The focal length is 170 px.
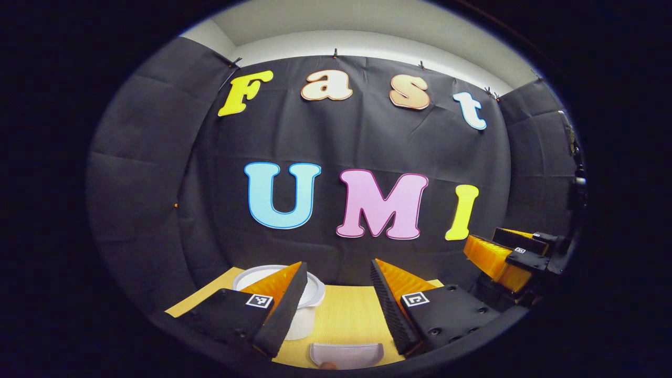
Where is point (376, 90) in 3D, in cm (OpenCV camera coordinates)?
(13.6, -38.2, 45.0)

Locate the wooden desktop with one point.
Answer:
(344,320)

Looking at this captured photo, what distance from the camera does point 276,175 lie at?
49.0 centimetres

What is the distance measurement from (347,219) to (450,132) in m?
0.500

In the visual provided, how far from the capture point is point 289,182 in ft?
1.626

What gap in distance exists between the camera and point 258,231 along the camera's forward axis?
0.513 meters

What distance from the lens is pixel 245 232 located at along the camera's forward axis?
1.678ft

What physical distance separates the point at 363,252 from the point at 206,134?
77.2 cm

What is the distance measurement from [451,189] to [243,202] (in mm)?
720

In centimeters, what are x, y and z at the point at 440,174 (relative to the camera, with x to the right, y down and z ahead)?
(35.2, -6.6, 48.1)

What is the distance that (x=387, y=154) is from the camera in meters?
0.470

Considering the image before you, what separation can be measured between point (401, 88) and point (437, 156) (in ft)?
0.962

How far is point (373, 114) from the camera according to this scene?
0.458m

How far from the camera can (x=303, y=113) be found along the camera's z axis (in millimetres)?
471

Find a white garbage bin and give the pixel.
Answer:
[310,299]

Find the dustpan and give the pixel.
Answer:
[346,354]

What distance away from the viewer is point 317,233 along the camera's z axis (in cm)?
51.6
